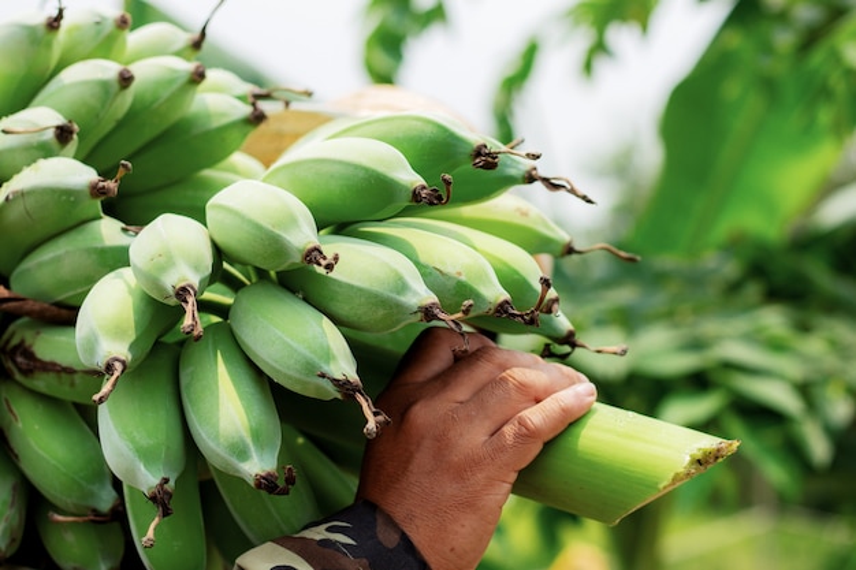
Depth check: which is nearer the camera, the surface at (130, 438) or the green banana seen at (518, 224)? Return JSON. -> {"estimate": "surface at (130, 438)"}
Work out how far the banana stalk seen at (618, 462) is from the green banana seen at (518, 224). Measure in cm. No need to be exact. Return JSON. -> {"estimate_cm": 15}
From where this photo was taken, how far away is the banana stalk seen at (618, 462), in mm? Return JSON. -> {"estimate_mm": 725}
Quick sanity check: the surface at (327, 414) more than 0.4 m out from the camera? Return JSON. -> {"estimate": true}
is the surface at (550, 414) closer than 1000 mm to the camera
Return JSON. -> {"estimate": true}
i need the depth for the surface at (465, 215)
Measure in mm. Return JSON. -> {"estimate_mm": 815}
